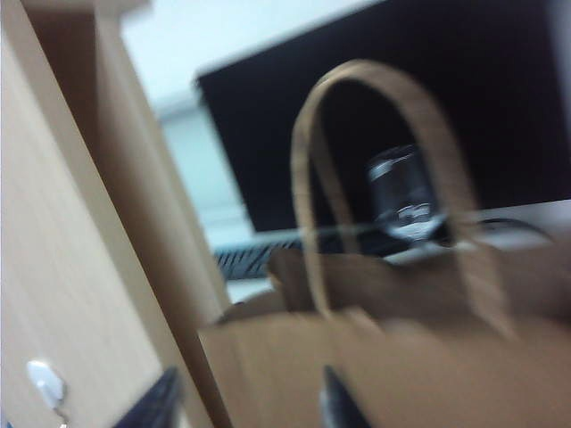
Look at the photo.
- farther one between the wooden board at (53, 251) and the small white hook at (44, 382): the small white hook
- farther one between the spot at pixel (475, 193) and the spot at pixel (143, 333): the spot at pixel (475, 193)
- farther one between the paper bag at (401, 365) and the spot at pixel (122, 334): the spot at pixel (122, 334)
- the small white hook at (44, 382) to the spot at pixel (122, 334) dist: 4 inches
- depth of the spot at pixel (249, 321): 8 inches
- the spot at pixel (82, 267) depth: 8 inches
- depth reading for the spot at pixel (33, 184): 8 inches
